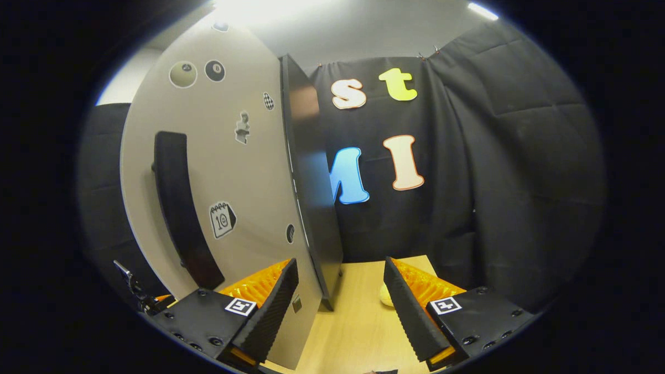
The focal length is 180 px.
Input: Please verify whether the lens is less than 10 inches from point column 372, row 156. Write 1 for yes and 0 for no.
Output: 0
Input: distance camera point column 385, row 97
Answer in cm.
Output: 86
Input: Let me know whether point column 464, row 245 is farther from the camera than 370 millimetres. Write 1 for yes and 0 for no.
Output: 1
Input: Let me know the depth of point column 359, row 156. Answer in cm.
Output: 86
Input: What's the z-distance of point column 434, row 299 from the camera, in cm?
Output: 7
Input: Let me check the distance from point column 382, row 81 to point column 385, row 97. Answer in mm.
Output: 151
